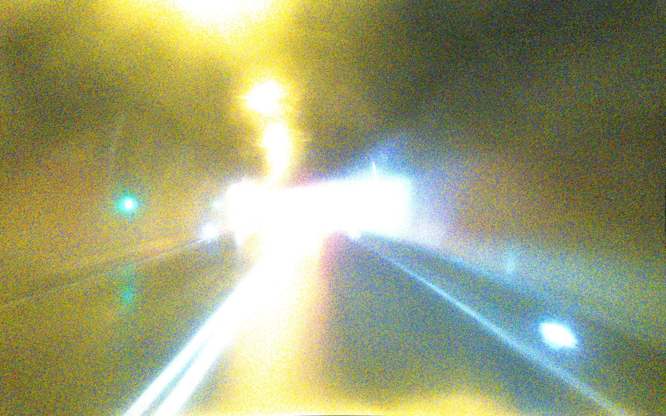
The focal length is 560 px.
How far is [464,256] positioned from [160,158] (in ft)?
49.4

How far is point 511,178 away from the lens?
1156cm

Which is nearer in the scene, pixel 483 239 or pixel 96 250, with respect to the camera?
pixel 483 239

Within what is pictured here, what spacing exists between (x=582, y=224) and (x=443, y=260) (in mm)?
7016

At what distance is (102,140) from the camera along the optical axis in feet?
54.9

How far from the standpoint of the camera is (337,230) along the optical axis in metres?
31.1

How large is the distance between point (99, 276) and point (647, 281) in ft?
34.2

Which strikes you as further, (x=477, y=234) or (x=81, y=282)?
(x=477, y=234)

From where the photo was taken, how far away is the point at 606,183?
7652 mm

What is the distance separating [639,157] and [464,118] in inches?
284

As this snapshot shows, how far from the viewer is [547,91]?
9.48 meters

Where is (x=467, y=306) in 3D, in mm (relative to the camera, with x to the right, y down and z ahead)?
(2025, 1520, 8782)

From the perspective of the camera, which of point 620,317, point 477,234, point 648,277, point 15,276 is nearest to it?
point 648,277

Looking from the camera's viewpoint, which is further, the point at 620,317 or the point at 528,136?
the point at 528,136

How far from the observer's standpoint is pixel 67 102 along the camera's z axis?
1395cm

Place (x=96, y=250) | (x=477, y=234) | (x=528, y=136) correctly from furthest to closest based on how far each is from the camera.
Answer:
(x=96, y=250) > (x=477, y=234) > (x=528, y=136)

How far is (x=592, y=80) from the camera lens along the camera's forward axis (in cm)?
784

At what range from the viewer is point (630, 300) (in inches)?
272

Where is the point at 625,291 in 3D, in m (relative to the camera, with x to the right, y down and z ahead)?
(3.55, 1.02, 6.92)

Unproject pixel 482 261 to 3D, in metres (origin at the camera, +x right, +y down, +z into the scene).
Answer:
(3.30, 1.25, 12.82)

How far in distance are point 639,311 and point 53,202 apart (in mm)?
12878

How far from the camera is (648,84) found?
21.8 feet

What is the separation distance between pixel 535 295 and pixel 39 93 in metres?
11.1
